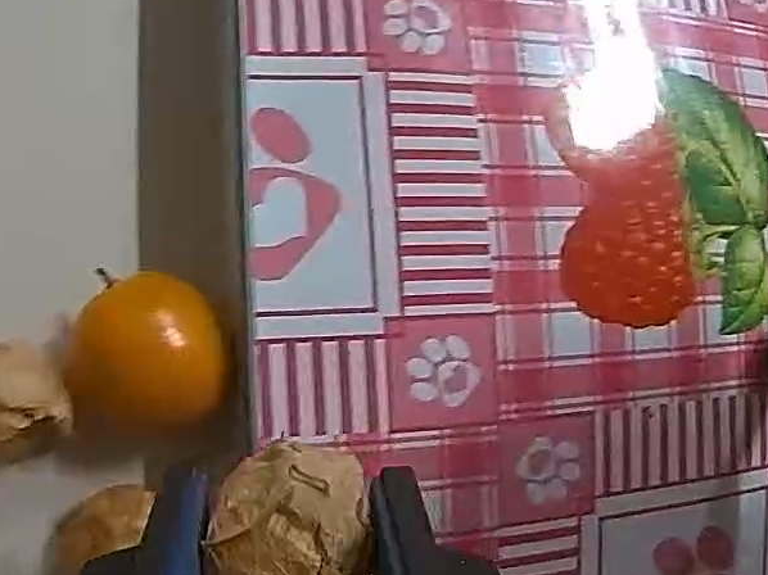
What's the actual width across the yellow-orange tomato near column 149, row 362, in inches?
1.3 in, roughly.

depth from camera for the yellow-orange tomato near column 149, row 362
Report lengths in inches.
About 6.3 in.

